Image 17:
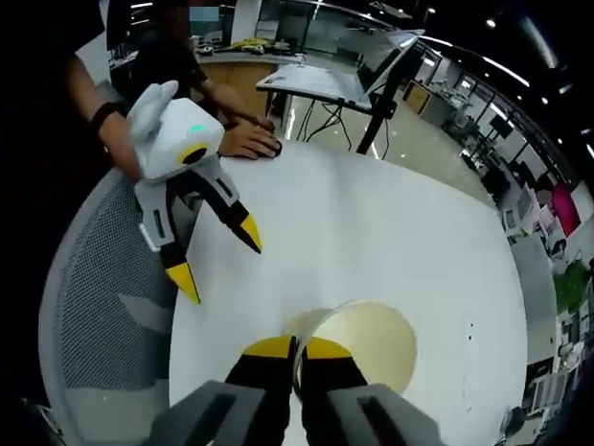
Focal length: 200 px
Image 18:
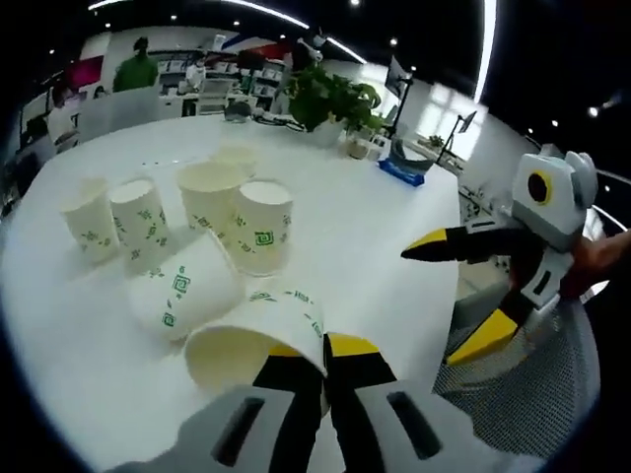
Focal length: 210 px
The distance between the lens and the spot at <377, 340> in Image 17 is 0.13 meters.
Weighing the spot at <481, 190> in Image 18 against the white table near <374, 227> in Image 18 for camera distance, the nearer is the white table near <374, 227> in Image 18.
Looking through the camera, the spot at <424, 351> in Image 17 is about 0.26 meters away.
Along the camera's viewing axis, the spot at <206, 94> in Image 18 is 2.02 meters out.
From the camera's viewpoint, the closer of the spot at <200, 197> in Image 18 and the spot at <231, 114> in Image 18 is the spot at <200, 197> in Image 18.
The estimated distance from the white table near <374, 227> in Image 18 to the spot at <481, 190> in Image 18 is 5.63 meters.
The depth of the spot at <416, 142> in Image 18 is 3.47 meters.
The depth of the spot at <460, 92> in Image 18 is 3.51 meters.
